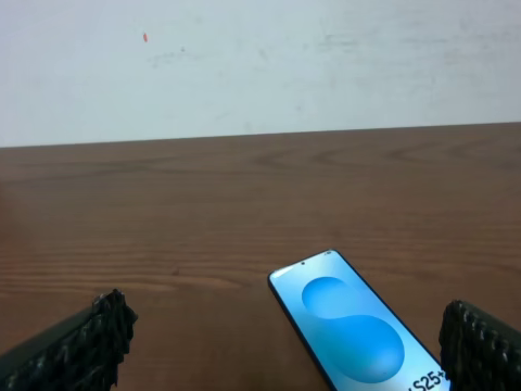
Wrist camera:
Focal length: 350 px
### Along the approach axis only, how far from the fingertips to the phone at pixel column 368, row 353, in millimeters? Answer in a sentence.
In the gripper's forward direction, the gap from the tips to the phone measures 107 mm.

### In the tool frame, what's the up-or-down component of the offset to the phone from the tool axis, in millimeters? Answer in a sentence.
For the arm to point straight at the phone, its up/down shift in the gripper's own frame is 141 mm down.

### how far is the phone off the gripper centerline, left or right, in millimeters? Answer in a sentence.
To be in line with the phone, the fingertips should slide 60 mm to the right.

